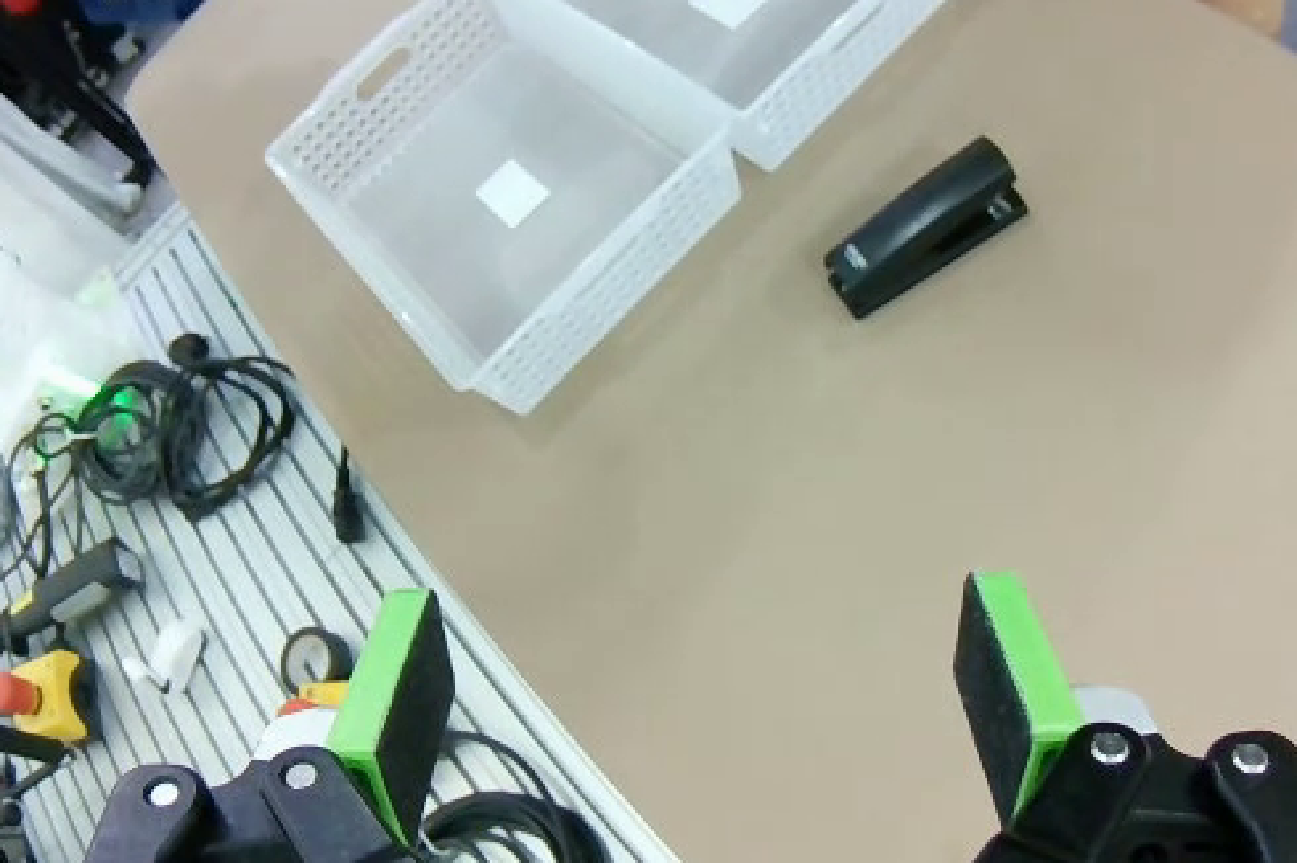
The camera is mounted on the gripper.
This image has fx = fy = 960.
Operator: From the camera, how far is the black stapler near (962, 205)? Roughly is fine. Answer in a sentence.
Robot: The distance between the lens and the black stapler near (962, 205) is 19 inches.
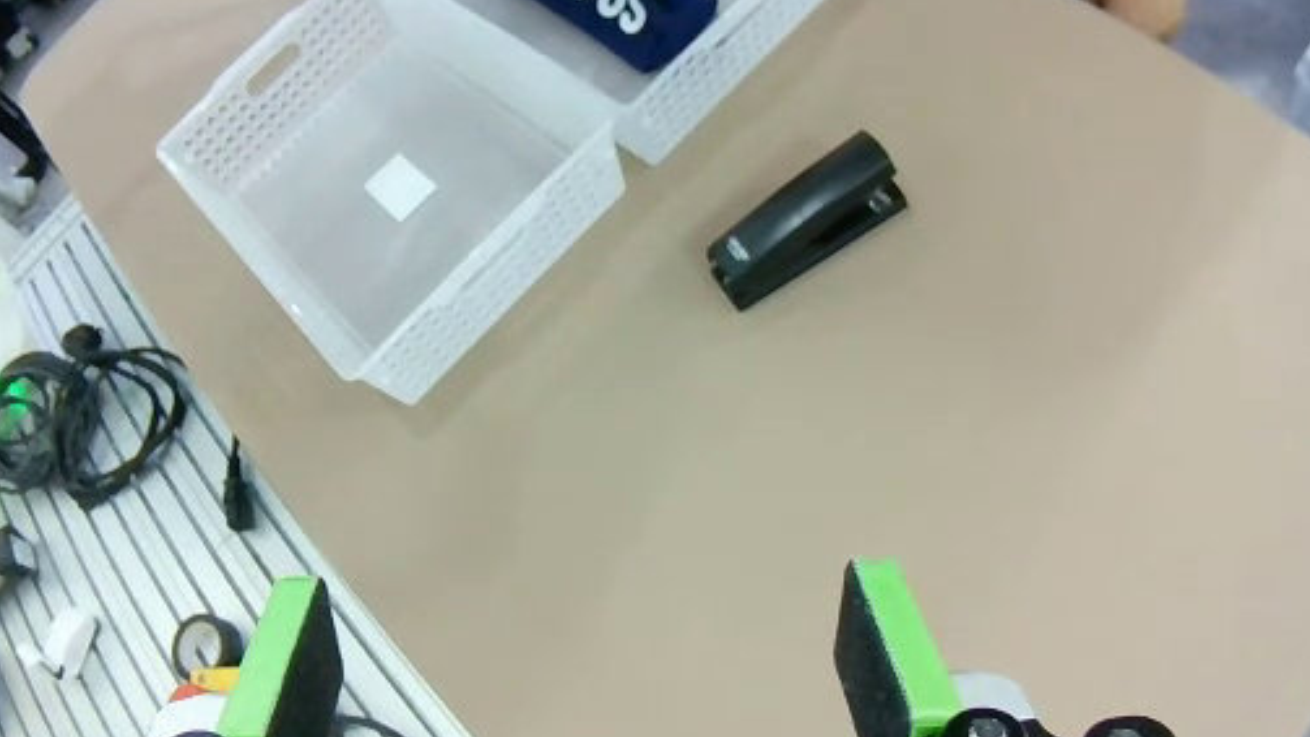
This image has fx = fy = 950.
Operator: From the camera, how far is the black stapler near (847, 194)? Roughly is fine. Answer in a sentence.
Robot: The distance between the lens and the black stapler near (847, 194) is 19 inches.
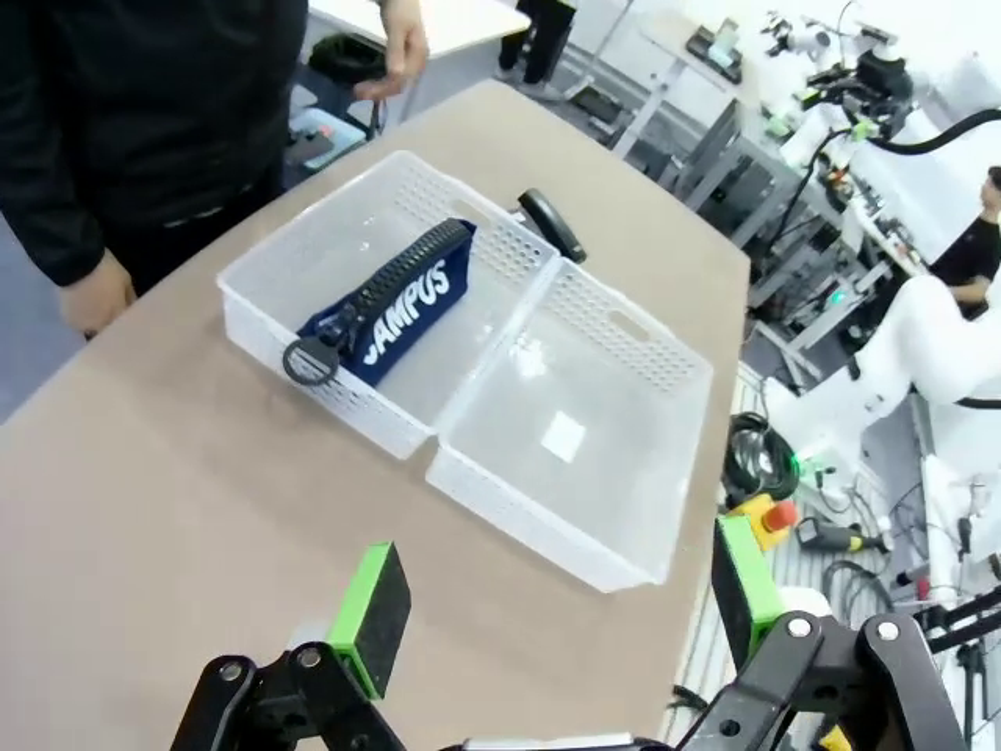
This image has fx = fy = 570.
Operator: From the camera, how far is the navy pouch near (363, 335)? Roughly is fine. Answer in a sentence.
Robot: The distance between the lens and the navy pouch near (363, 335) is 17 inches.
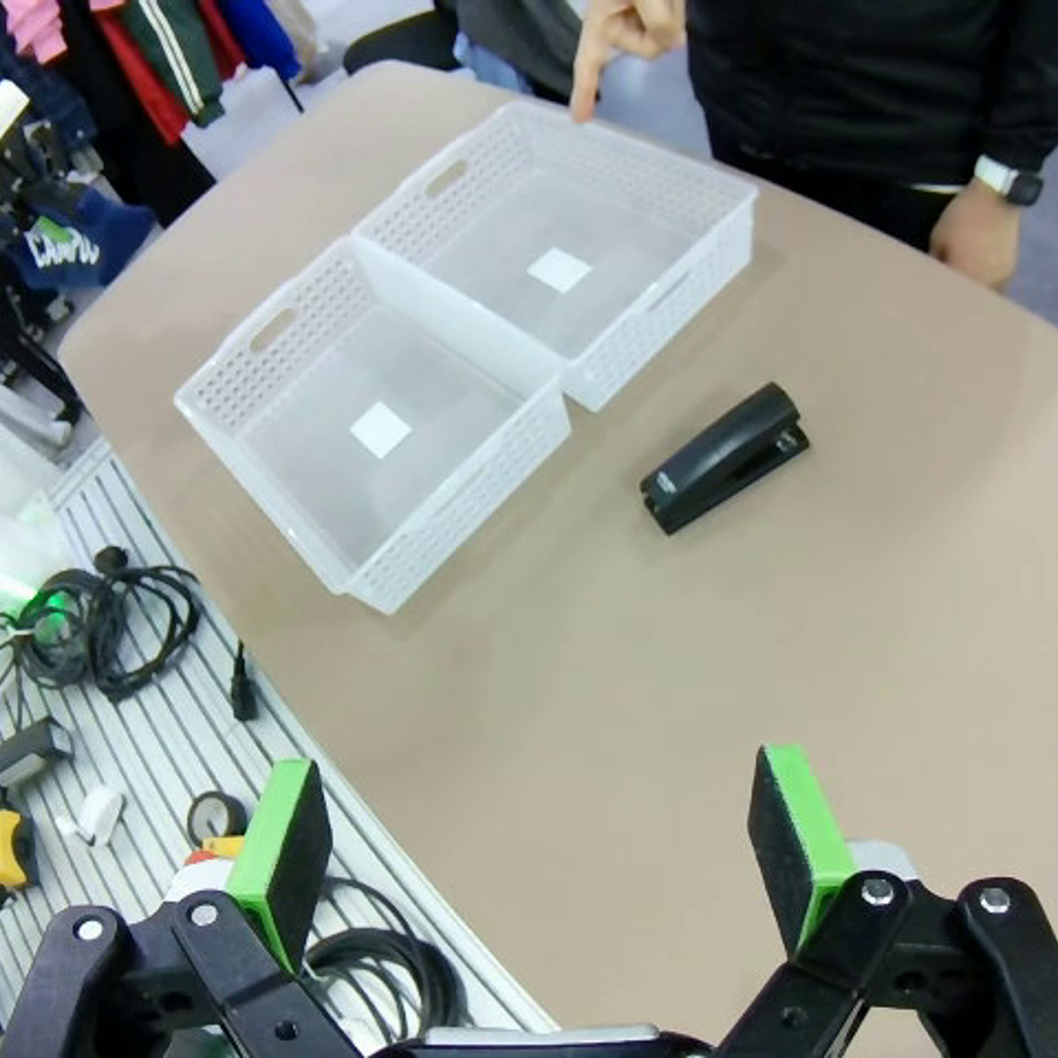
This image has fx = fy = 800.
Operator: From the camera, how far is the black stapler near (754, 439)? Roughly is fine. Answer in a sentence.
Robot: The distance between the lens and the black stapler near (754, 439) is 19 inches.
